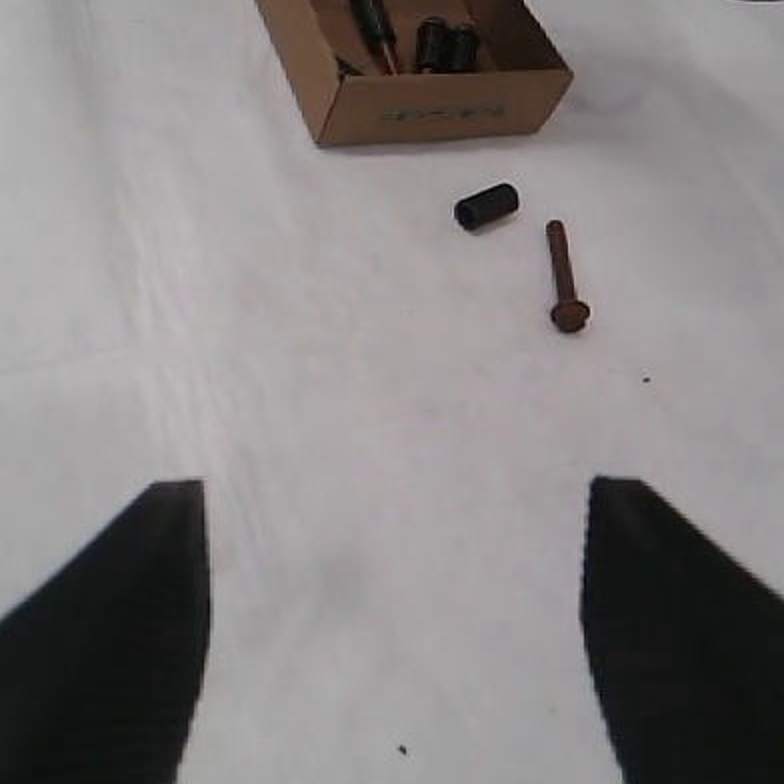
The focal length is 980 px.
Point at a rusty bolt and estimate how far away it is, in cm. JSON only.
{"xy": [563, 273], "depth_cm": 54.7}
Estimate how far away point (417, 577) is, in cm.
43.1
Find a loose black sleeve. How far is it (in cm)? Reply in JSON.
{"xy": [485, 211], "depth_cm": 54.7}
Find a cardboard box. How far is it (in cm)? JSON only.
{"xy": [435, 111], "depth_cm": 55.8}
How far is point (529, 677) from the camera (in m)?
0.421
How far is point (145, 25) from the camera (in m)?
0.562
